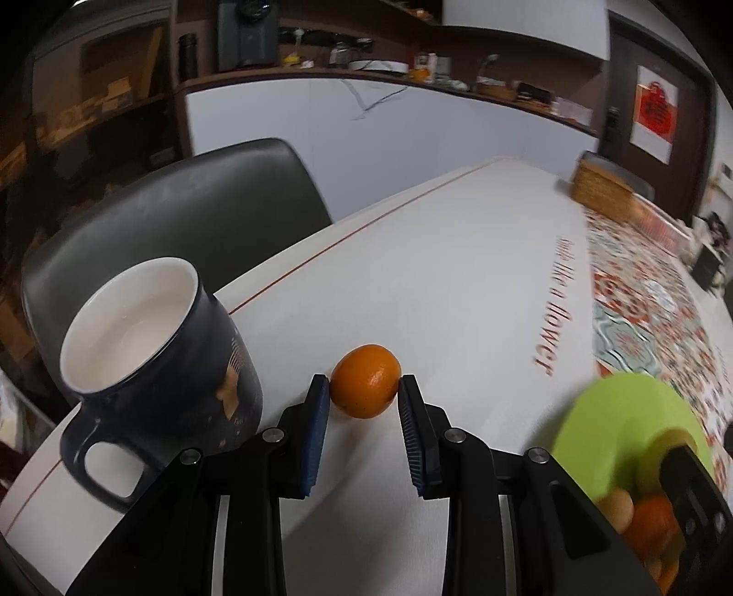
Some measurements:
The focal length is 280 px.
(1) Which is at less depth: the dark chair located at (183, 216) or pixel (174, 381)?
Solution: Pixel (174, 381) is nearer the lens.
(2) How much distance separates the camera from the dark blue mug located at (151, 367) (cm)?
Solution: Depth: 6.9 centimetres.
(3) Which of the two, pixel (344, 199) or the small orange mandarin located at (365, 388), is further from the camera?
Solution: pixel (344, 199)
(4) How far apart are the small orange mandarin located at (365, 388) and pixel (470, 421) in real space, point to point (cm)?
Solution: Close to 7.5 centimetres.
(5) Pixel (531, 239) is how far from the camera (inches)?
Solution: Around 12.3 inches.
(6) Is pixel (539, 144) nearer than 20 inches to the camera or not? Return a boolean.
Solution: False
